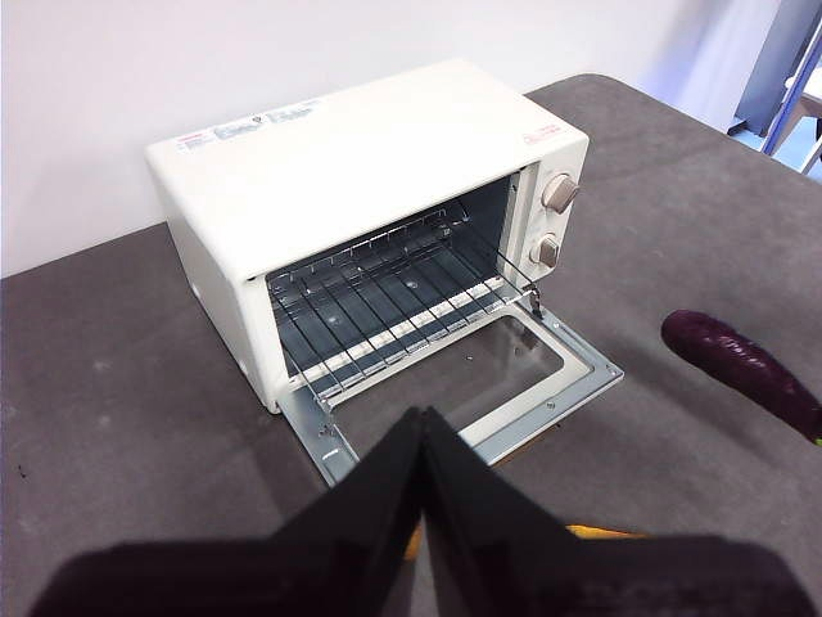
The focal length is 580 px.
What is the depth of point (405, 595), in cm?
10.1
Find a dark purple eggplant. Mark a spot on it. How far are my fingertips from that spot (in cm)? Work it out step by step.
Where the fingertips would meet: pixel (425, 449), depth: about 12.3 cm
Dark purple eggplant: pixel (698, 337), depth: about 51.8 cm
Forward = object depth - fingertip depth = 51.8 - 12.3 = 39.5 cm
Right of the fingertips: about 24.4 cm
Down from the fingertips: about -0.5 cm
Distance = sqrt(forward^2 + right^2 + down^2) = sqrt(39.5^2 + 24.4^2 + (-0.5)^2) = 46.4 cm
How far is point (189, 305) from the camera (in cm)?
67.2
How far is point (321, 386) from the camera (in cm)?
55.1
